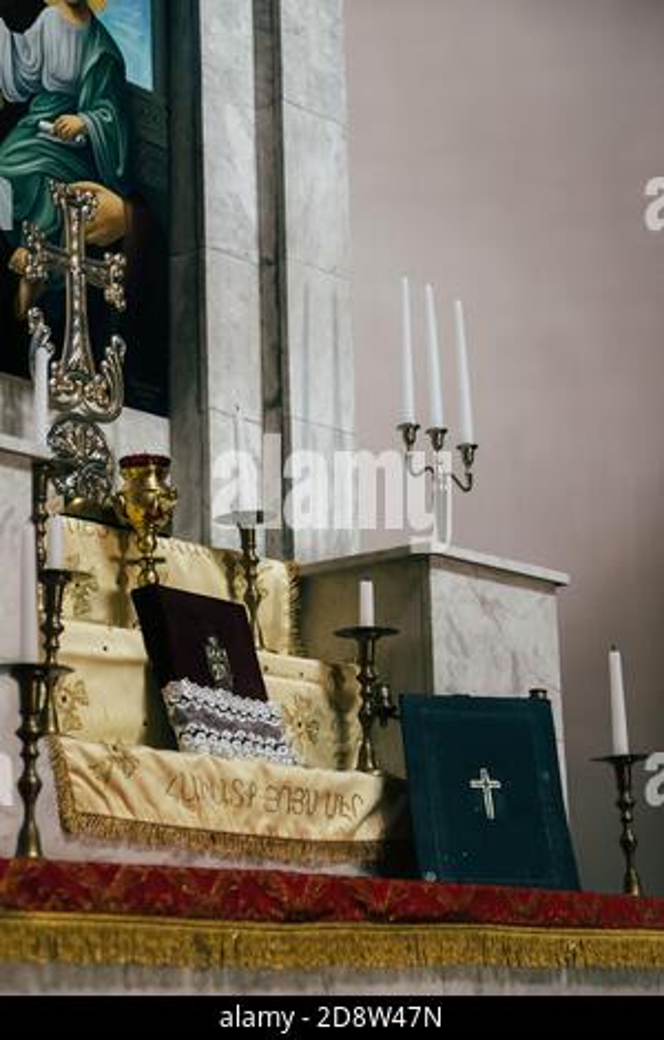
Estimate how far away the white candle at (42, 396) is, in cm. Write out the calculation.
Endpoints: (42, 346), (40, 446)
Actual size ≈ 25.0 cm
Apparent size = sqrt((42 - 40)^2 + (446 - 346)^2) = 100 px
Focal length ≈ 2250 px
Depth = focal length * actual size / apparent size = 2250 * 25.0 / 100 = 562.5 cm
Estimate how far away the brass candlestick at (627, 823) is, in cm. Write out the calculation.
Endpoints: (629, 751), (624, 892)
Actual size ≈ 37.6 cm
Apparent size = sqrt((629 - 624)^2 + (892 - 751)^2) = 141 px
Depth = focal length * actual size / apparent size = 2250 * 37.6 / 141 = 600.0 cm
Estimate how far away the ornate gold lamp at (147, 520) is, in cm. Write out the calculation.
Endpoints: (151, 454), (139, 583)
Actual size ≈ 34.0 cm
Apparent size = sqrt((151 - 139)^2 + (583 - 454)^2) = 130 px
Depth = focal length * actual size / apparent size = 2250 * 34.0 / 130 = 588.5 cm
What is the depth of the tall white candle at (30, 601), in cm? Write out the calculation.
Endpoints: (30, 521), (29, 662)
Actual size ≈ 29.1 cm
Apparent size = sqrt((30 - 29)^2 + (662 - 521)^2) = 141 px
Depth = focal length * actual size / apparent size = 2250 * 29.1 / 141 = 464.4 cm
